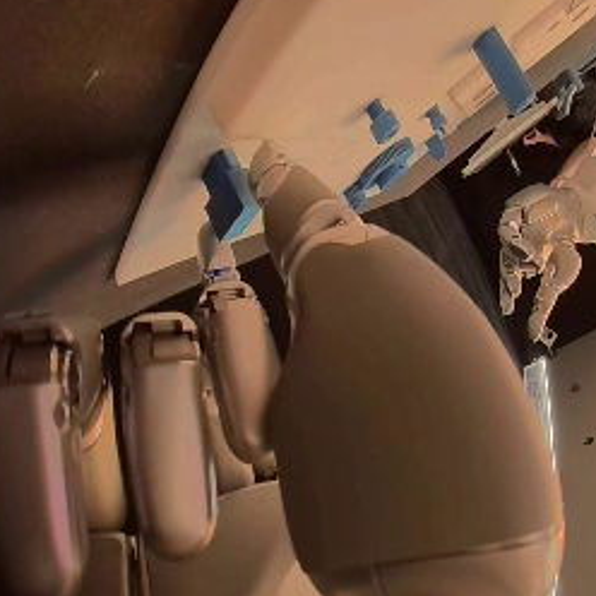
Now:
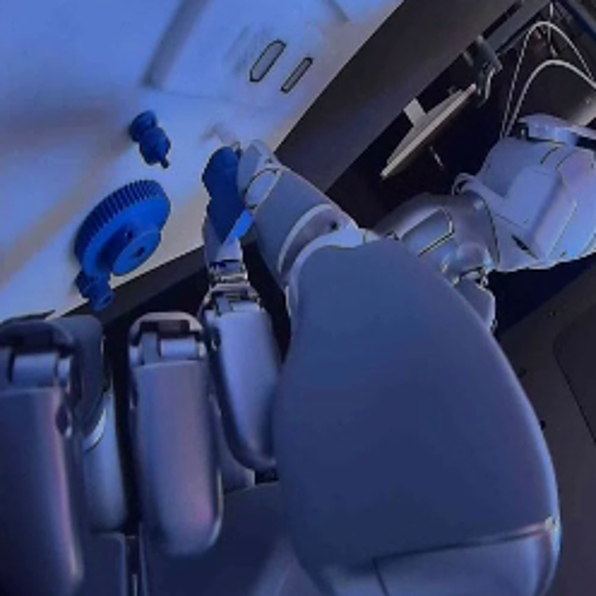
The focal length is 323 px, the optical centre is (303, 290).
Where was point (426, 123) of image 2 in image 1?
[508, 130]
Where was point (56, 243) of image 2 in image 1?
[366, 159]
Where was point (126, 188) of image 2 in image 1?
[403, 139]
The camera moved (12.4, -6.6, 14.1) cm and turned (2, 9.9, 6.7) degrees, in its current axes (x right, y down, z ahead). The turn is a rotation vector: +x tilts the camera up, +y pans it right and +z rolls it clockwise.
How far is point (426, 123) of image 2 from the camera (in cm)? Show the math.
In image 1: (508, 130)
Lens distortion: too large to triangulate
Depth ≈ 141.6 cm
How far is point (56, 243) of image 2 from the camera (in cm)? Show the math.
In image 1: (366, 159)
Lens distortion: too large to triangulate
Depth ≈ 13.7 cm
